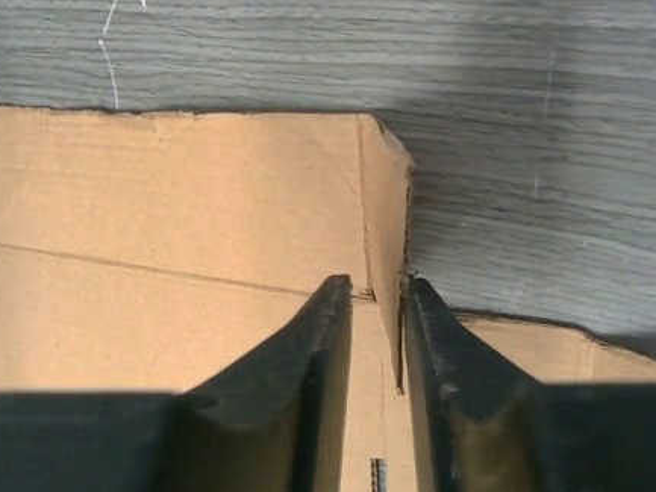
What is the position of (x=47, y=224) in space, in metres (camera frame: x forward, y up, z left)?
(0.246, 0.009, 0.111)

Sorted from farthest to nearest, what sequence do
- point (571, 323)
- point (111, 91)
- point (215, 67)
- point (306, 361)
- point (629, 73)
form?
point (111, 91) > point (215, 67) > point (571, 323) > point (629, 73) > point (306, 361)

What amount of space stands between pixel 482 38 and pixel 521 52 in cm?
1.1

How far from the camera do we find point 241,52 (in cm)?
18.1

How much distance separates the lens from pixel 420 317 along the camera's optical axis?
110mm

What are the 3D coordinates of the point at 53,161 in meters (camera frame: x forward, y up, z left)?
(0.233, 0.032, 0.103)

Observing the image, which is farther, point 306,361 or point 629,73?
point 629,73

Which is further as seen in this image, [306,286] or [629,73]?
[306,286]

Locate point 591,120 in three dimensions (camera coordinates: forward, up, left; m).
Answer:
(0.143, 0.032, -0.067)

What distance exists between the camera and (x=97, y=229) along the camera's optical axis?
0.234 m

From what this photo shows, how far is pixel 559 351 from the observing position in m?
0.168

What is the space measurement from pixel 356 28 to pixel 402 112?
27mm

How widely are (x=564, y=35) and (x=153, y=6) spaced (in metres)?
0.126

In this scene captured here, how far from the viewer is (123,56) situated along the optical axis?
20.2 centimetres

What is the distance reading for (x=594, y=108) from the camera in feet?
0.466

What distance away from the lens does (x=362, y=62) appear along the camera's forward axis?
0.542 feet

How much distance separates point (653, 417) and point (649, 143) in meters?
0.128

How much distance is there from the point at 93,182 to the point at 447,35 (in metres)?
0.143

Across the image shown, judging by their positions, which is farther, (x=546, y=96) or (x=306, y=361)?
(x=546, y=96)

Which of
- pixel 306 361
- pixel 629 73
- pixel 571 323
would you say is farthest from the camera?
pixel 571 323

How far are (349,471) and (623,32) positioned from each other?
16.8 cm

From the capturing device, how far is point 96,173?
225 mm

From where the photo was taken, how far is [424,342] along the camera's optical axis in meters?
0.097
